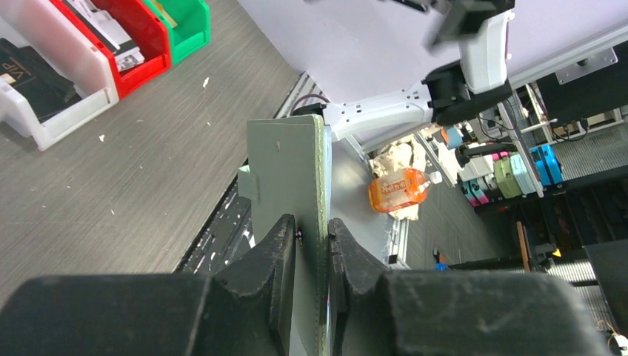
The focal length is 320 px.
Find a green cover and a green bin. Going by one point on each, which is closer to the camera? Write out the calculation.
Green cover: at (504, 177), depth ≈ 442.8 cm
Green bin: at (181, 35), depth ≈ 60.2 cm
Compare the depths: 60.2 < 442.8
Closer to the camera: green bin
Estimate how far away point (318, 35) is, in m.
0.814
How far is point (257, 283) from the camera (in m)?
0.069
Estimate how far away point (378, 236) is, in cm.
91.2
